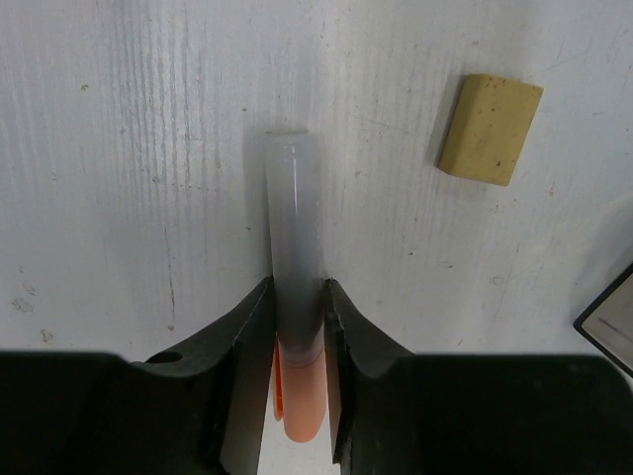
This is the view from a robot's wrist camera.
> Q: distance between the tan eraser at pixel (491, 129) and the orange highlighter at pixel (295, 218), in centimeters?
6.9 cm
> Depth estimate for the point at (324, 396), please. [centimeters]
14.8 cm
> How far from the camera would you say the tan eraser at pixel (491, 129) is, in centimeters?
12.1 cm
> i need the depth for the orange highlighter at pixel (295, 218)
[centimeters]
13.2 cm
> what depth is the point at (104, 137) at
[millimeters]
125 mm
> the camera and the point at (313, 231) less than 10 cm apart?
Nope
